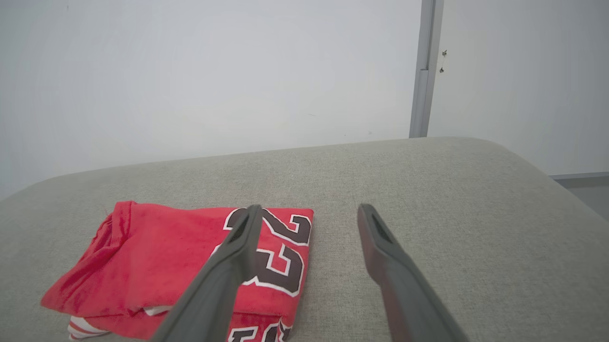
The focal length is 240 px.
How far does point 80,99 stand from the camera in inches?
24.51

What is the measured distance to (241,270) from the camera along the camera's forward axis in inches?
3.12

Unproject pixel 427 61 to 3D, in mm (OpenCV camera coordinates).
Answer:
(295, -257, 546)

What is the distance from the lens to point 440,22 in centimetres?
51.0

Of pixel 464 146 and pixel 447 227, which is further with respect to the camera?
pixel 464 146

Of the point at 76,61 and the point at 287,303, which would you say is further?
the point at 76,61

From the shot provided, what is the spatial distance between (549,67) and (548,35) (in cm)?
7.8

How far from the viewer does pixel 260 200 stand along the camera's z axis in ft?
1.028

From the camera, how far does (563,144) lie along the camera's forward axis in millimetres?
642

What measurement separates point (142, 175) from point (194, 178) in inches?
5.27

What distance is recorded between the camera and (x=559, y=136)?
63.1 cm

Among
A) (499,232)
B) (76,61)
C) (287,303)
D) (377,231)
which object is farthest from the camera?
(76,61)

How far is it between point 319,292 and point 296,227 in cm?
6.1

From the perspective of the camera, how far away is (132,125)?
0.654 metres

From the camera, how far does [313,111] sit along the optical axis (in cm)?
60.5

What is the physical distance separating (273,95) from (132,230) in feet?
1.453

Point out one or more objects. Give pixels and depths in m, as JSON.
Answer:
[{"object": "garment", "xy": [176, 266], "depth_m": 0.196}]

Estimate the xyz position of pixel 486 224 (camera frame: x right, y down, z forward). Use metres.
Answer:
(0.192, 0.057, 0.239)
